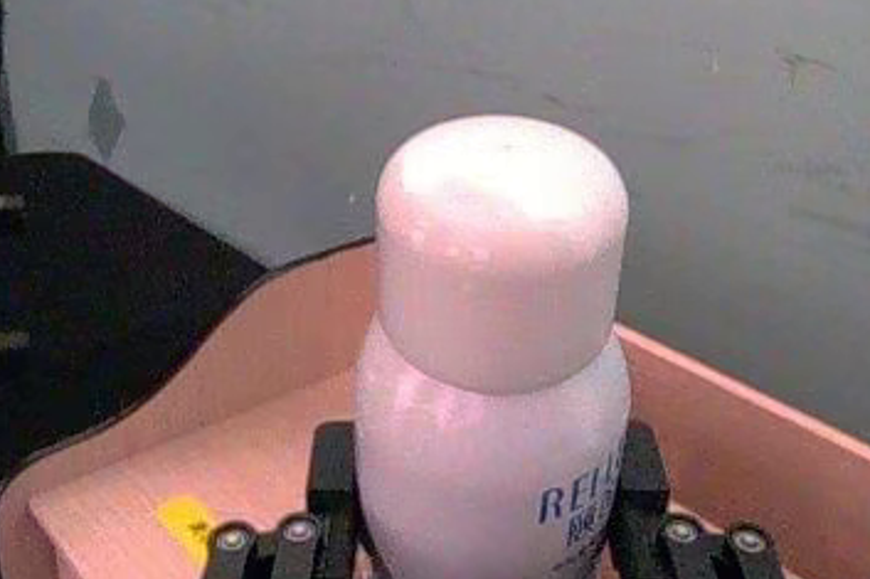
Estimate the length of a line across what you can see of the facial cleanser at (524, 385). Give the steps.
Physical size: about 3.9 cm
Edge pixels: (353, 385), (629, 385)
Apparent size = 629 - 353 = 276 px
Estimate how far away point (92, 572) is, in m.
0.295
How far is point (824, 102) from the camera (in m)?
0.371
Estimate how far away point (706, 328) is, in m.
0.432
